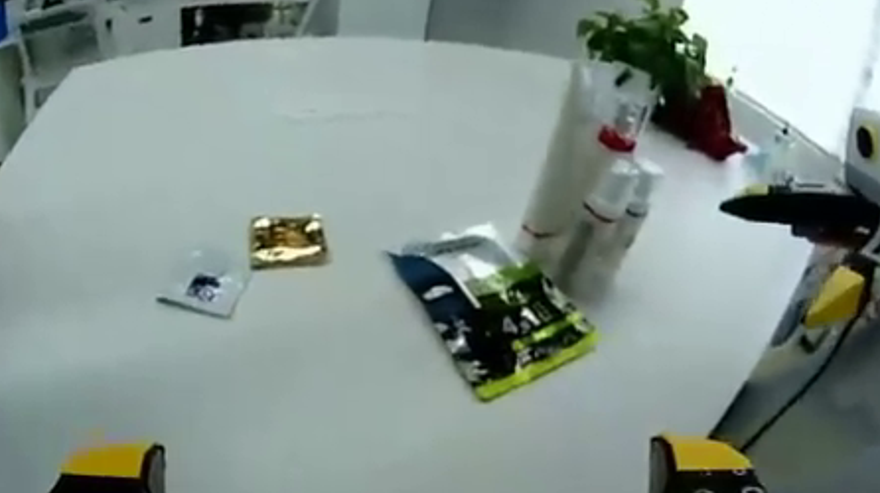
Is the x-value of the potted green plant larger than that of the square gold foil packet seen at (281,239) in the image?
yes
Would the claim 'the potted green plant sits to the left of the square gold foil packet seen at (281,239) from the camera's view' be a mistake?
yes
Scanning this photo from bottom to top, which of the square gold foil packet seen at (281,239) or the potted green plant do you reach last?
the potted green plant
To make the potted green plant as far from the camera as the square gold foil packet seen at (281,239), which way would the potted green plant need to move, toward the camera or away from the camera?
toward the camera
